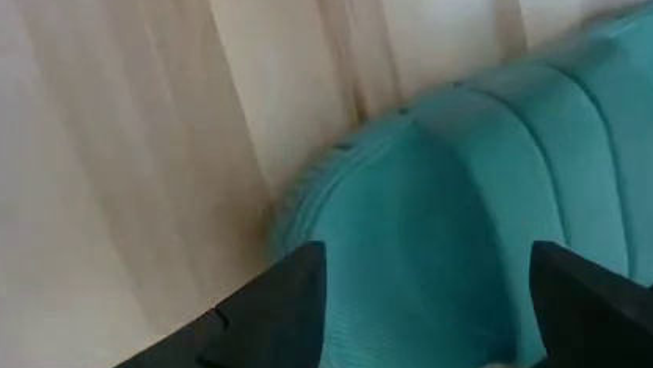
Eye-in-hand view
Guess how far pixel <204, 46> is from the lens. 146 millimetres
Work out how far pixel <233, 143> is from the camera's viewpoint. 153 millimetres
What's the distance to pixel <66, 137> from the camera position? 133 millimetres
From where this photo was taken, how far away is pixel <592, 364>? 79 millimetres
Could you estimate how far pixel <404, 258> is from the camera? 159 millimetres
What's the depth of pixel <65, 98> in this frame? 131 millimetres
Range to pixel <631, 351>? 68 millimetres
